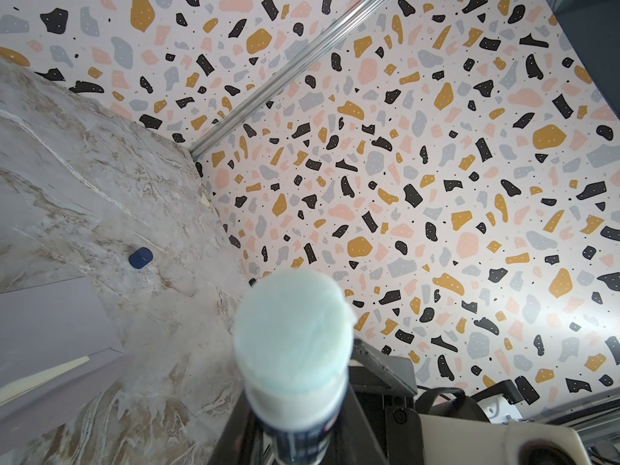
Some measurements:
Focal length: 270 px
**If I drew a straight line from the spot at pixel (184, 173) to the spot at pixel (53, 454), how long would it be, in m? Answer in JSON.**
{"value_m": 0.577}

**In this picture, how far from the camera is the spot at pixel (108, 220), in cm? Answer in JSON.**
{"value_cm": 41.5}

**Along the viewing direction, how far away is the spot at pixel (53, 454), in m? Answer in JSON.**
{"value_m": 0.229}

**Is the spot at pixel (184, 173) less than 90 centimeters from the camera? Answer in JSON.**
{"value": true}

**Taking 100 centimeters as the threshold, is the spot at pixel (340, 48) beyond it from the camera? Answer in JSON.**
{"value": false}

